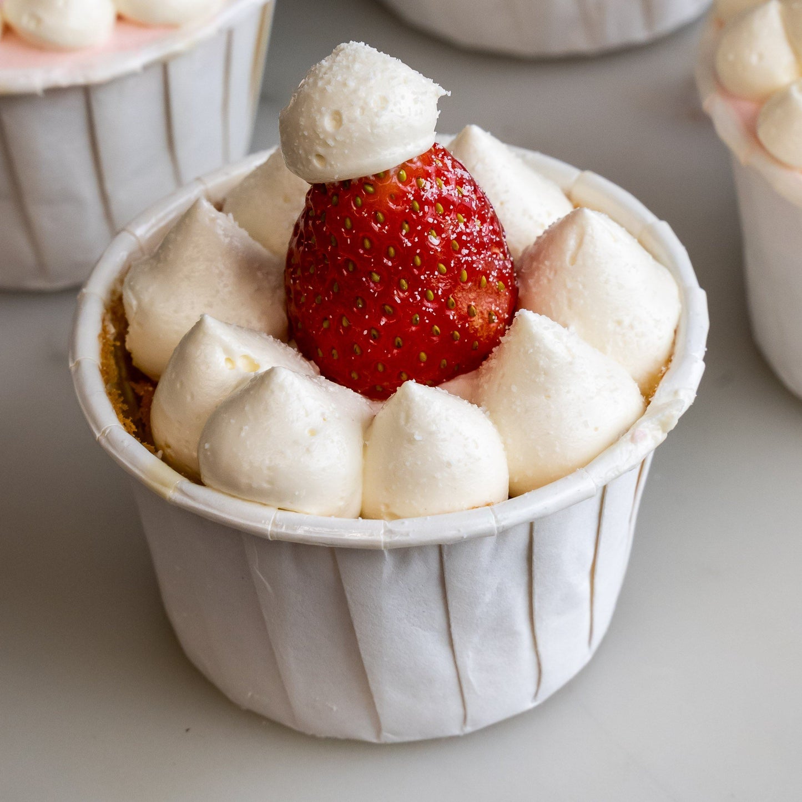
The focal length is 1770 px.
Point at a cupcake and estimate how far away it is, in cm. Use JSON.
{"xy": [388, 408], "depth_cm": 18.9}
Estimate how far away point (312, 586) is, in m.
0.195
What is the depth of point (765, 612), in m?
0.234
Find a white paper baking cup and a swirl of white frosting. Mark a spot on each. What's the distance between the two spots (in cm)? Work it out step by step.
White paper baking cup: pixel (407, 574), depth ≈ 19.2 cm
Swirl of white frosting: pixel (603, 292), depth ≈ 19.9 cm
Difference in the image plane ≈ 3.8 cm
Depth difference = 19.9 − 19.2 = 0.7 cm
Distance = √(difference in the image plane² + depth difference²) = √(3.8² + 0.7²) = 3.9 cm
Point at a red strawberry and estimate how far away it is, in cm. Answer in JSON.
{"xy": [400, 277], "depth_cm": 19.1}
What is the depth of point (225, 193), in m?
0.225
